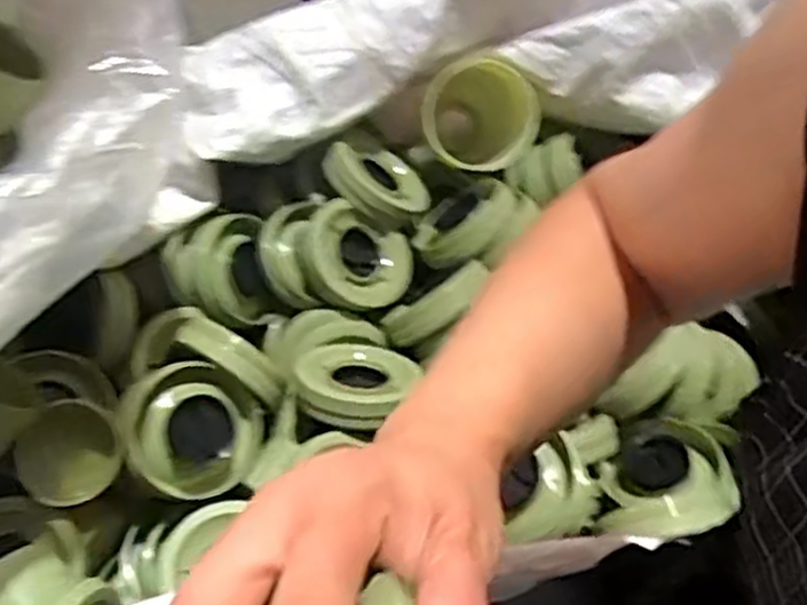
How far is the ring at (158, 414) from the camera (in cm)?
87.8
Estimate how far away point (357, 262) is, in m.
1.019
